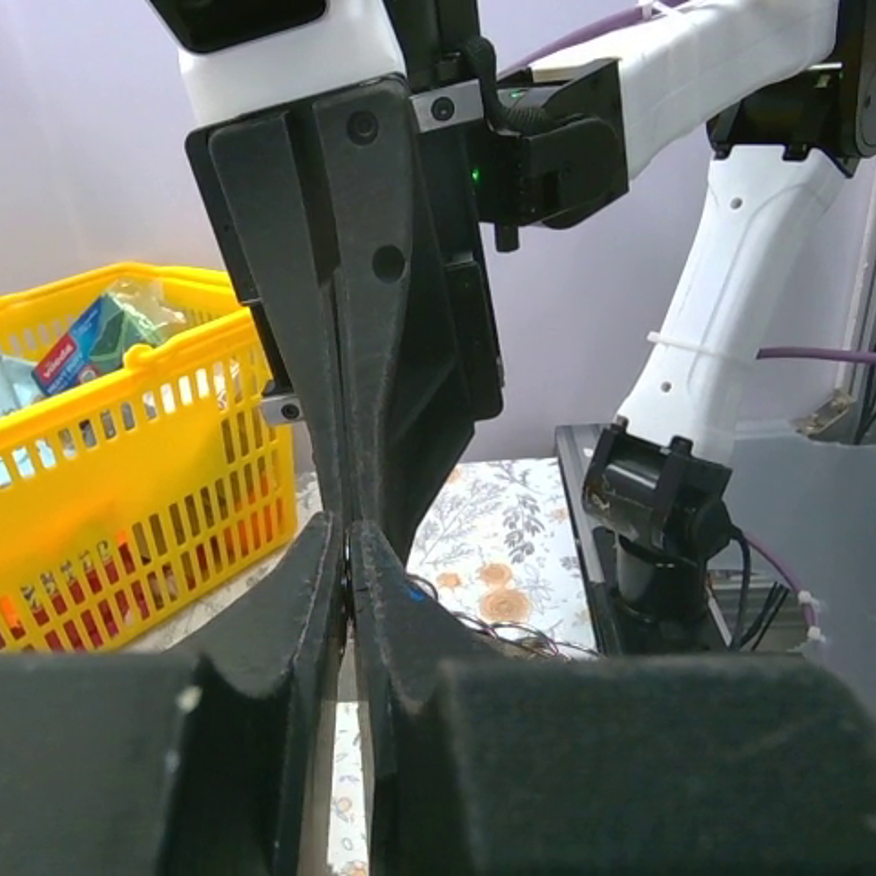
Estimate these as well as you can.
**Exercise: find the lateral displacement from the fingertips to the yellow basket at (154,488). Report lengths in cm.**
15.3 cm to the left

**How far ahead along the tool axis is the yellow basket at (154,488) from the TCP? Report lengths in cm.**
24.5 cm

